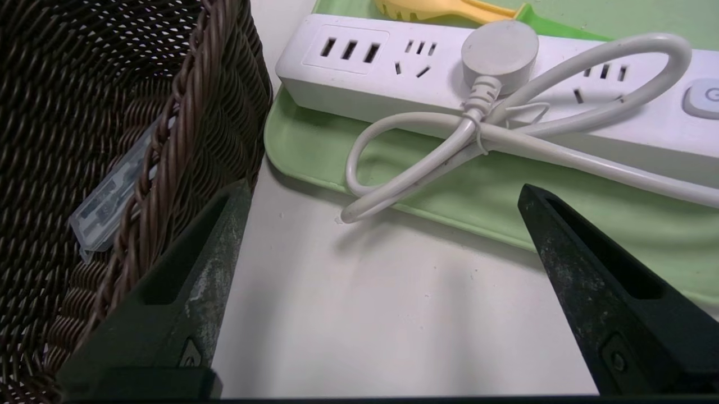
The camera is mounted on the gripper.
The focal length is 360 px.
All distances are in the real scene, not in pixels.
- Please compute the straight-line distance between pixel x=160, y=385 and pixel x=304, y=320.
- Roughly 6.0 inches.
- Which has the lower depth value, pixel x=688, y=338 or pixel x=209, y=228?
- I'd say pixel x=688, y=338.
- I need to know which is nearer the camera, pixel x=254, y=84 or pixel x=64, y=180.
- Pixel x=254, y=84, it seems.
